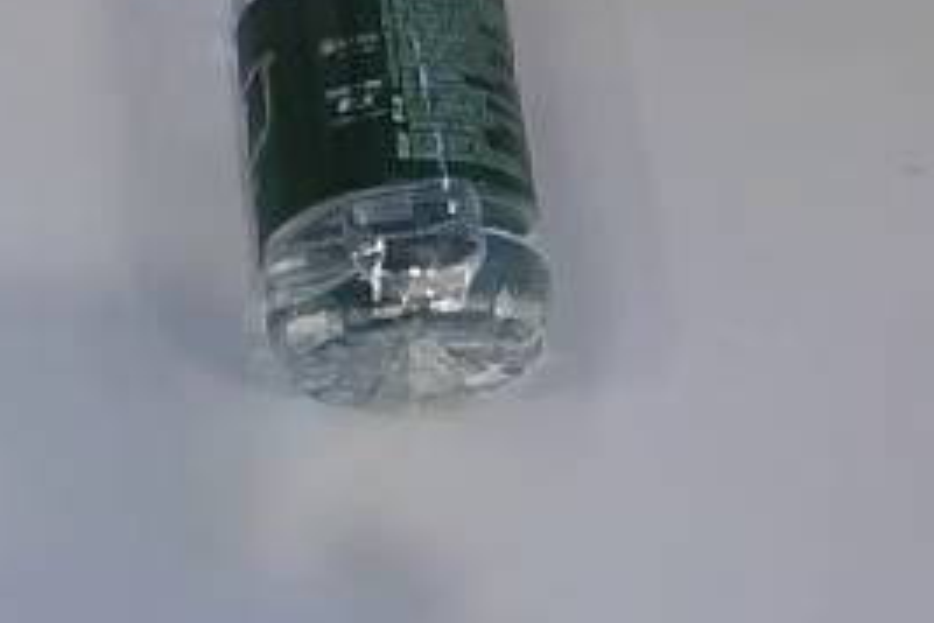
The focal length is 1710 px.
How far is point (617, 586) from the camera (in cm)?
37.1
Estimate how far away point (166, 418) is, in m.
0.38
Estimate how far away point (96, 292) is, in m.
0.39
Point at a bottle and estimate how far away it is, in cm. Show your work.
Location: (376, 64)
Opposite edges: (235, 83), (513, 45)
Apparent size = √((513 − 235)² + (83 − 45)²) = 281 px
Physical size ≈ 5.8 cm
Distance from the camera = focal length × physical size ÷ apparent size = 1710 × 5.8 ÷ 281 = 35.3 cm
